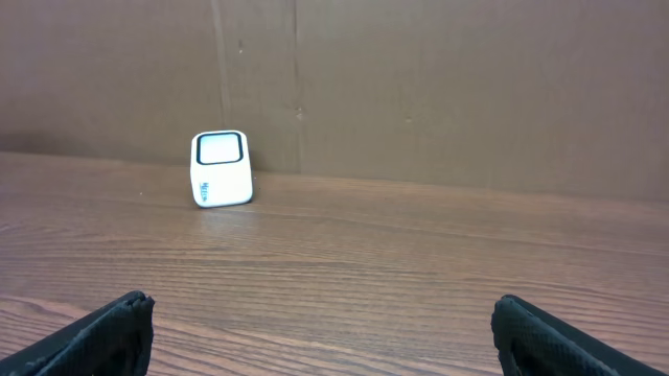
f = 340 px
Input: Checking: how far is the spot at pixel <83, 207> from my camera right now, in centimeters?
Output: The depth is 53.0 centimeters.
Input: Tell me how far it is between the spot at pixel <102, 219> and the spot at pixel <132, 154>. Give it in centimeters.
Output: I get 27.1 centimeters.
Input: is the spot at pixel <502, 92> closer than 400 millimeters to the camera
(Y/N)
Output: N.
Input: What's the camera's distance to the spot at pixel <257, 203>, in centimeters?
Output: It's 54.9 centimeters away.
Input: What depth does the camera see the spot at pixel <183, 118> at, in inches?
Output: About 26.0 inches.
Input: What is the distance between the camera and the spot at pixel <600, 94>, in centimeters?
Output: 51.0 centimeters, roughly.
